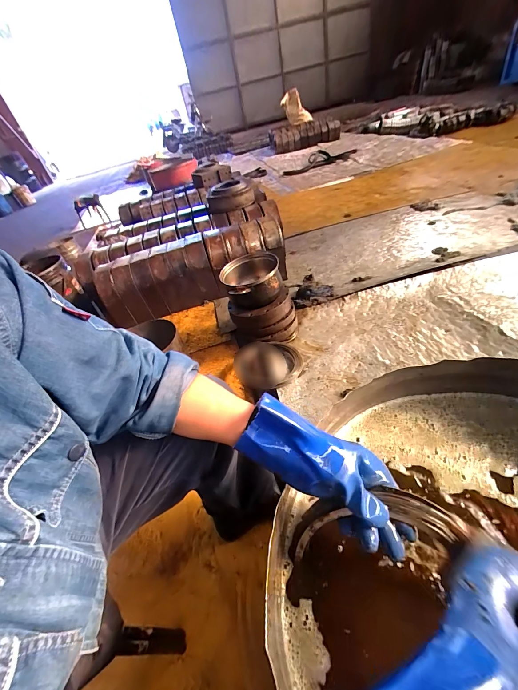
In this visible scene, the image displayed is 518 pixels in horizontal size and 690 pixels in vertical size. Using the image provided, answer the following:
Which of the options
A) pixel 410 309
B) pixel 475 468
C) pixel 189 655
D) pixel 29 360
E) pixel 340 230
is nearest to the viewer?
pixel 29 360

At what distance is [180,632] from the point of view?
55.9 cm

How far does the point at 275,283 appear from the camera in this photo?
3.253 ft

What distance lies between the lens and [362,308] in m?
1.14

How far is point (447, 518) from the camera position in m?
0.32

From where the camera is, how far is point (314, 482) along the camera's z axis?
13.35 inches

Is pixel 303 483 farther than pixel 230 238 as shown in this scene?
No

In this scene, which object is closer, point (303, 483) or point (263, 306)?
point (303, 483)

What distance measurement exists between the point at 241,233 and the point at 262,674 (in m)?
1.39

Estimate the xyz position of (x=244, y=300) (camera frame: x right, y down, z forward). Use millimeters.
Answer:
(-52, -157, 1011)

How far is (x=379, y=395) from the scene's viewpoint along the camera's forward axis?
0.49m

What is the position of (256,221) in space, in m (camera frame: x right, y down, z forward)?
(-0.012, -0.589, 1.367)

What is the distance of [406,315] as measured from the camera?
1.11 meters

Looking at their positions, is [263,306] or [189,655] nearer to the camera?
[189,655]

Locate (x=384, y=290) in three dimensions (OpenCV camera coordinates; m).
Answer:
(0.519, -0.225, 1.186)

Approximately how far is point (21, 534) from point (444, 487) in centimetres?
48.6

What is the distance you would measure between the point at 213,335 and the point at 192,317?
0.21 metres

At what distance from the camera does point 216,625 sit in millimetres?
578

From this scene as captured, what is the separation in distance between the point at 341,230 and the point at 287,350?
1160 mm

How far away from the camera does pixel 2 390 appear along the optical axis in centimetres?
20.4

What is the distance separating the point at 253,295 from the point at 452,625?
0.88 m

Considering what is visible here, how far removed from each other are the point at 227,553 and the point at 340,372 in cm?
59.2

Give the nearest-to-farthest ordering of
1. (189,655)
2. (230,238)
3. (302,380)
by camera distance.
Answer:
(189,655)
(302,380)
(230,238)
